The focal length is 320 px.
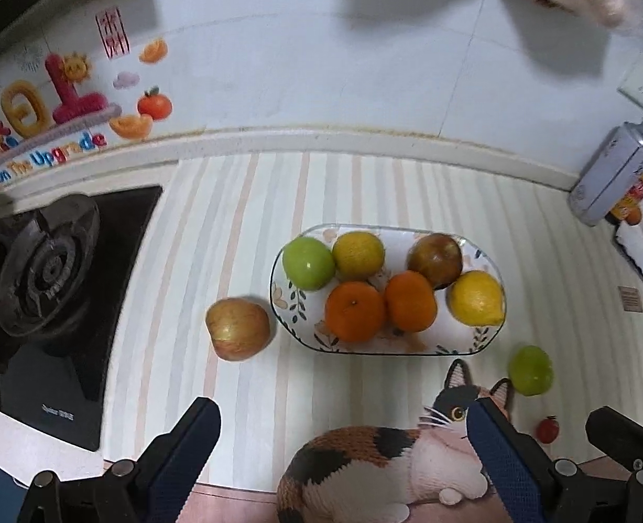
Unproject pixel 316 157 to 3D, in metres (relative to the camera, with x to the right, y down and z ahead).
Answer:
(-0.009, -0.167, 0.497)

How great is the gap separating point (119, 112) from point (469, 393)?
650mm

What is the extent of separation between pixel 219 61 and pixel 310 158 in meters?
0.213

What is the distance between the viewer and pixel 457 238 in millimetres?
386

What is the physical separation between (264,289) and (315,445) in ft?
0.615

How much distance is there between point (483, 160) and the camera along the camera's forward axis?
0.479m

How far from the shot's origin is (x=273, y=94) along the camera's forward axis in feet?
1.382

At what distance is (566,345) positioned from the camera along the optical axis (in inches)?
13.25

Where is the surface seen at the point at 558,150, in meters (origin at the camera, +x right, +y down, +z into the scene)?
(0.411, -0.216, 0.435)

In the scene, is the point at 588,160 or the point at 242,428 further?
the point at 588,160

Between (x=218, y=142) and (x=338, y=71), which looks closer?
(x=338, y=71)

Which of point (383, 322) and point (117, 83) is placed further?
point (117, 83)

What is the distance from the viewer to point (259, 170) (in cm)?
48.3

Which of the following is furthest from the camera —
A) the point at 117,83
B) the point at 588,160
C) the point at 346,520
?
the point at 588,160

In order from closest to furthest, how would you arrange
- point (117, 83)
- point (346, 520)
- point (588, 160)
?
point (346, 520)
point (117, 83)
point (588, 160)

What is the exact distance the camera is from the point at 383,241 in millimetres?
392

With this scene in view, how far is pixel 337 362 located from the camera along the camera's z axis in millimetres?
333

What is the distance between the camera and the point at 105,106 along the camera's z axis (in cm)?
39.6

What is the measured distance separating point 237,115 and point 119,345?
0.367m

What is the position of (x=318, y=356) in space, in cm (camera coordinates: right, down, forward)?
(-0.3, 10.3, 33.7)

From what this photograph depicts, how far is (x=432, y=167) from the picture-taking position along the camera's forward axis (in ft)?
1.619

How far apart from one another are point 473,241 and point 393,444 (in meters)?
0.293

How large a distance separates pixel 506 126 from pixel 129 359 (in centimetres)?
63.3
